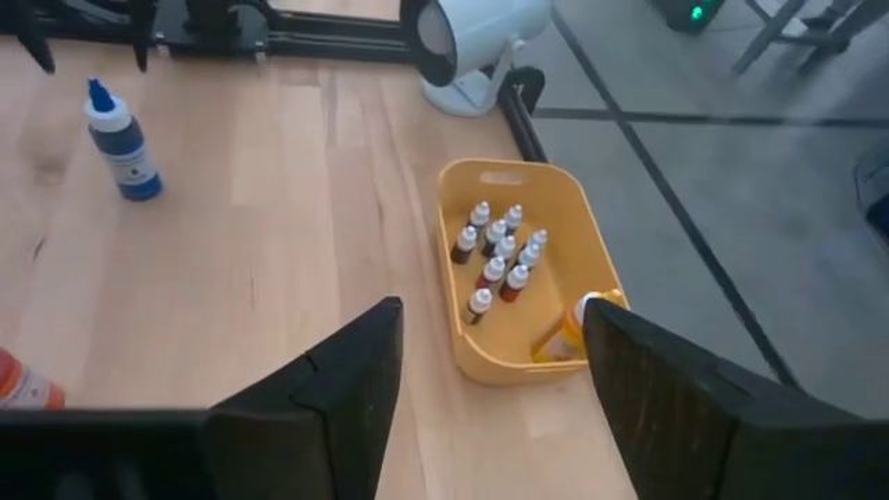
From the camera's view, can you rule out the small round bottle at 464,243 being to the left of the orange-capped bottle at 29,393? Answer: Yes
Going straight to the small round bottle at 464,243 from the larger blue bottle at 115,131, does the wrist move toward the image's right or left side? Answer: Right
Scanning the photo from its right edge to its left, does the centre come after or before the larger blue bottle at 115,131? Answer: Before
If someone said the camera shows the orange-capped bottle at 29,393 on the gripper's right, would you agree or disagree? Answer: Disagree
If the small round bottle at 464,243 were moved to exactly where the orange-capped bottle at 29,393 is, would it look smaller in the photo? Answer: No
